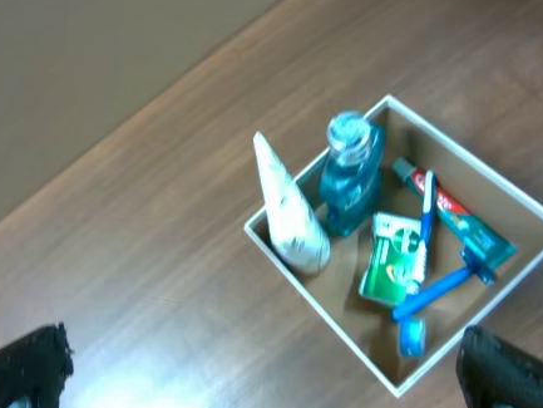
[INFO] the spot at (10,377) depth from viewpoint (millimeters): 74
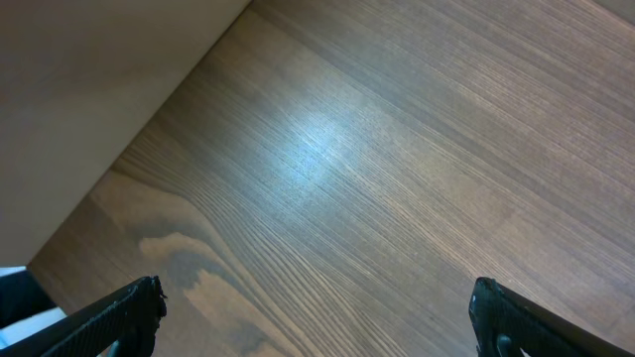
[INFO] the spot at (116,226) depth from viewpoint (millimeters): 478
